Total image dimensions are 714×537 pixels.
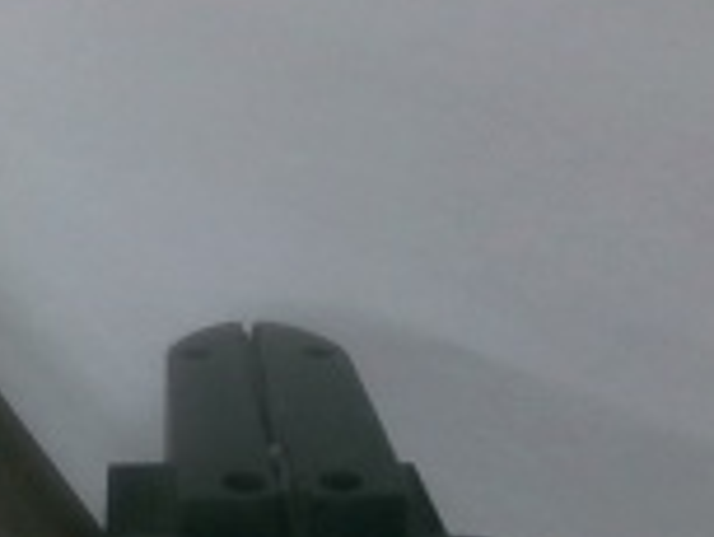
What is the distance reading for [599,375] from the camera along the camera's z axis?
12.2cm

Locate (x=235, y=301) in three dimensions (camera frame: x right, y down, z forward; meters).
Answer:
(-0.015, 0.004, 0.122)

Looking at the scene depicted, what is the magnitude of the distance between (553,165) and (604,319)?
0.067ft

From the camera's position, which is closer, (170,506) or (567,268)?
(170,506)

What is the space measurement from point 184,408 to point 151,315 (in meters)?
0.036

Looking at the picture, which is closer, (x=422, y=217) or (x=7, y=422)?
(x=7, y=422)

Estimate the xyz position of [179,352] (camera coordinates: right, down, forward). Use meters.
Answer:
(-0.020, 0.009, 0.111)

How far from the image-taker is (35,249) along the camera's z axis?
123mm

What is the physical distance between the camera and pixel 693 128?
0.134 m

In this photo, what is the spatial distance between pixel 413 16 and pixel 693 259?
0.151 ft

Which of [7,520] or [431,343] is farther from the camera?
[431,343]

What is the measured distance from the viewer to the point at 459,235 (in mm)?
127

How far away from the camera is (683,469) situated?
11.8 cm

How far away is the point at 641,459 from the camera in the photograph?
0.118 meters

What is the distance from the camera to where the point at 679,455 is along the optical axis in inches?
4.68

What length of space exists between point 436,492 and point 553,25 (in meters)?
0.063

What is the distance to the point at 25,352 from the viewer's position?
11.8cm

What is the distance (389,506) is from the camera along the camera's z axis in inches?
3.07

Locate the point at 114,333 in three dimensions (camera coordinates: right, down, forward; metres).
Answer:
(-0.029, 0.008, 0.119)

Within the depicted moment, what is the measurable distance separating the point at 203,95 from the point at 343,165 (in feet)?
0.068

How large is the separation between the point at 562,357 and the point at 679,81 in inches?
1.55
